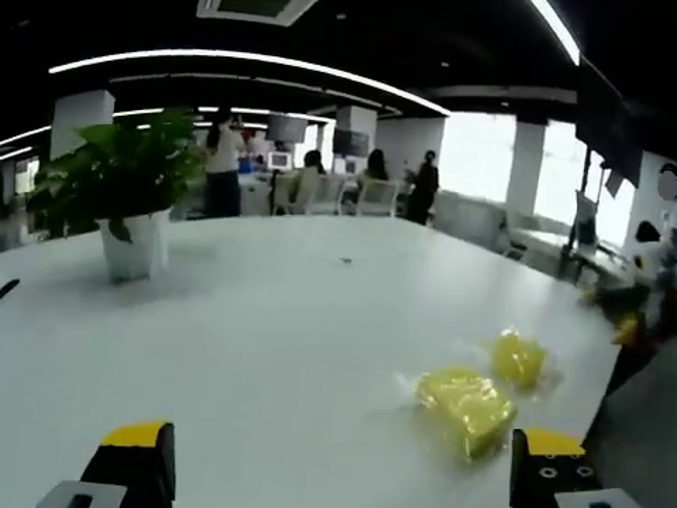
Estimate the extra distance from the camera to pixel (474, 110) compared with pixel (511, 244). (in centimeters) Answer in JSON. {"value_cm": 267}
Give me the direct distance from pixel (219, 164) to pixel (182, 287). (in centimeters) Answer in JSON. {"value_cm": 244}
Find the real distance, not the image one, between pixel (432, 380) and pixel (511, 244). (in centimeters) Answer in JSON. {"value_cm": 254}
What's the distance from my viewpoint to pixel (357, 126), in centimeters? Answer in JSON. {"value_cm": 637}
